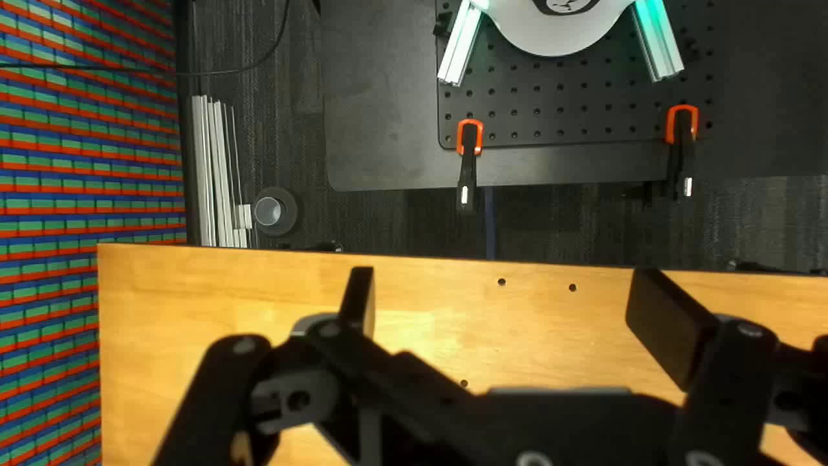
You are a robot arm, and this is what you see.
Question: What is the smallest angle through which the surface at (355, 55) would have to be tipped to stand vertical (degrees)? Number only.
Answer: 88

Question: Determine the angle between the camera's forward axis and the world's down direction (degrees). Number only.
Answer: 12

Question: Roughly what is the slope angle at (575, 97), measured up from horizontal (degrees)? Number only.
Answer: 2

